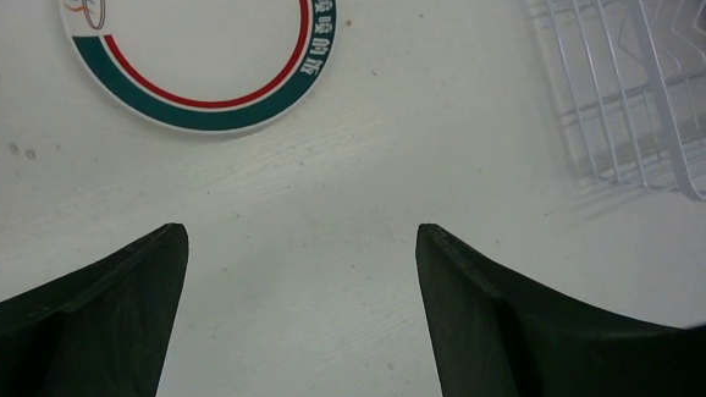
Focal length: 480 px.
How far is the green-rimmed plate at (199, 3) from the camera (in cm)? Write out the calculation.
True size: about 19.9 cm
Edges: (61, 7), (336, 7)
Size in the image = 336 - 61 = 275 px
Distance = focal length * true size / size in the image = 480 * 19.9 / 275 = 34.7 cm
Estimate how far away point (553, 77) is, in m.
0.455
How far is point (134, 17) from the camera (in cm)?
34.9
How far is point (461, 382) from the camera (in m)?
0.104
